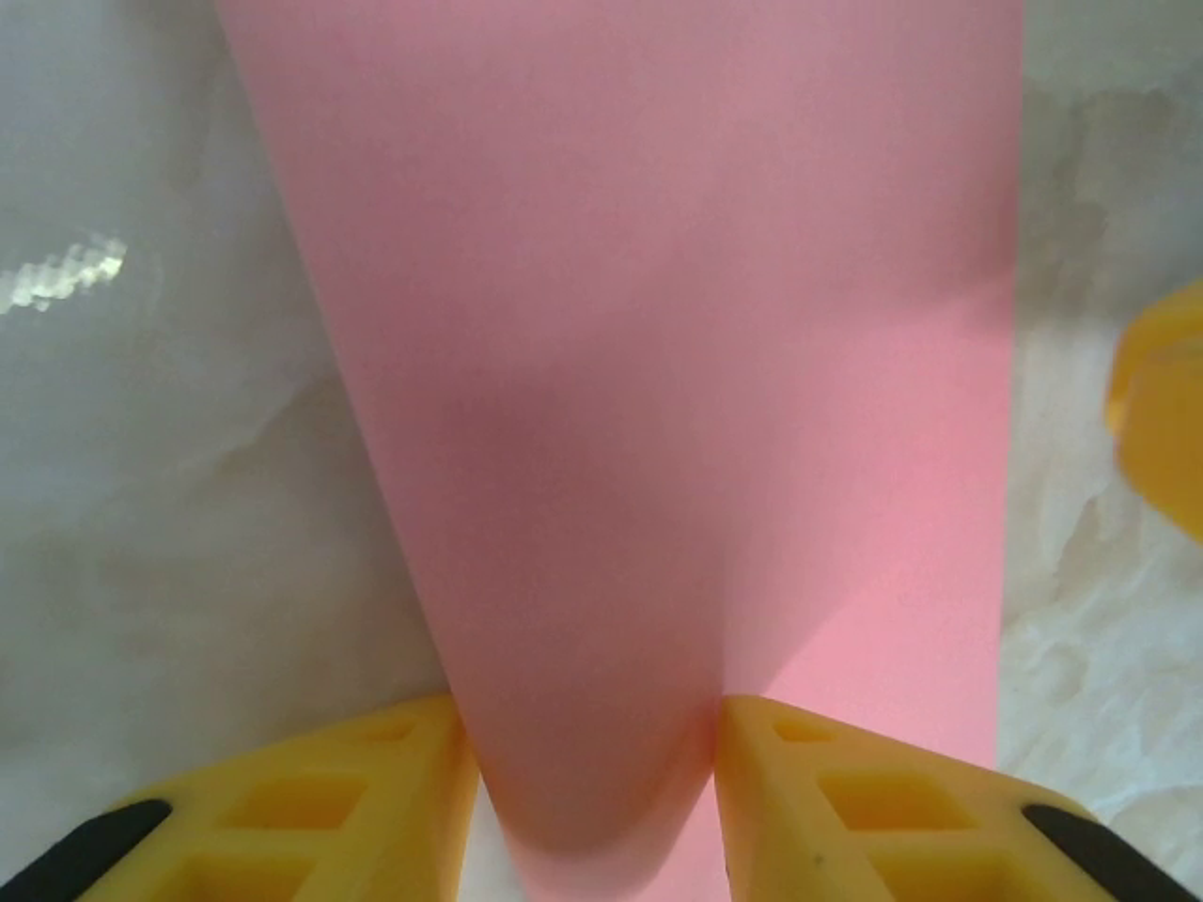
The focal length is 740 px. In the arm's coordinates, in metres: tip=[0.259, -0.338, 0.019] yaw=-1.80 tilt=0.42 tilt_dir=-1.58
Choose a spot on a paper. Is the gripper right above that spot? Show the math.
Paper: at (662, 264)
Where the gripper would land: (595, 726)
Gap right in the image ~ 0.008 m
Gap up in the image ~ 0.056 m
Image right, in the arm's axes = (cos(yaw), sin(yaw)) = (cos(-1.80), sin(-1.80)) = (-0.227, -0.974)
Image up, in the arm's axes = (-sin(yaw), cos(yaw)) = (0.974, -0.227)
Move = gap right * image right + gap up * image up = 0.008 * (-0.227, -0.974) + 0.056 * (0.974, -0.227) = (0.053, -0.021) m
Target = tip + move = (0.259, -0.338) + (0.053, -0.021) = (0.312, -0.359) m
Distance to move = sqrt(0.053**2 + (-0.021)**2) = 0.057 m
Lined up (within 0.02 m)? 0.057 >= 0.02, so no
